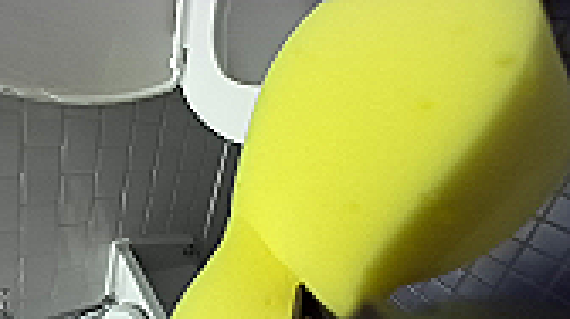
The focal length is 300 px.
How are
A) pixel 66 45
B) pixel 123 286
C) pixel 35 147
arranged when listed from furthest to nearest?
1. pixel 123 286
2. pixel 35 147
3. pixel 66 45

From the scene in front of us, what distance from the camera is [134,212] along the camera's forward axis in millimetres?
924

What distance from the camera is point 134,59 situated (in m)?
0.505

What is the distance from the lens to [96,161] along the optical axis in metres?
0.788

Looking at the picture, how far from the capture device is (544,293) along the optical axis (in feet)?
1.635

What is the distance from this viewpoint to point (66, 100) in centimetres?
45.6

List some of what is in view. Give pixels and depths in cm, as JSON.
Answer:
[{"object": "dark floor tiles", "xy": [517, 256], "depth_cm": 52.4}]

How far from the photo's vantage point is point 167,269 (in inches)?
42.50

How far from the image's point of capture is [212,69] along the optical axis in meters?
0.476

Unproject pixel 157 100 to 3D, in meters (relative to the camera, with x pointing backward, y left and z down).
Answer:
(-0.822, 0.331, -0.173)

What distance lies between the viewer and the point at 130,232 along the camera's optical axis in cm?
94.8

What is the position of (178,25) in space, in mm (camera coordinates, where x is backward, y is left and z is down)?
(-515, 172, -238)

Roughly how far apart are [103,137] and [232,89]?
0.520m

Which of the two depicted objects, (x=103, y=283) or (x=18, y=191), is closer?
(x=18, y=191)

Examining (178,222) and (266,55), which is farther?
(178,222)

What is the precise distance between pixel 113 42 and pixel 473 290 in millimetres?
796

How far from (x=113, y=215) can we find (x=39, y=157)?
0.866ft

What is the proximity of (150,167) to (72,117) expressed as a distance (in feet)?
0.831
